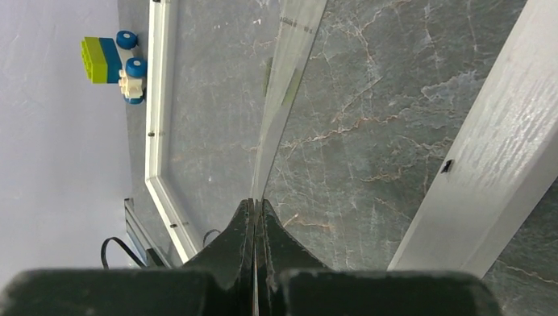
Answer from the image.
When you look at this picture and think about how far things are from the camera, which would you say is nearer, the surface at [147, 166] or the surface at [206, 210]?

surface at [206, 210]

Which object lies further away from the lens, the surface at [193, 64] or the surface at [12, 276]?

surface at [12, 276]

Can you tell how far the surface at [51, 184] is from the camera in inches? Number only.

24.8

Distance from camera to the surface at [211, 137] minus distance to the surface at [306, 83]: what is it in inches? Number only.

4.4

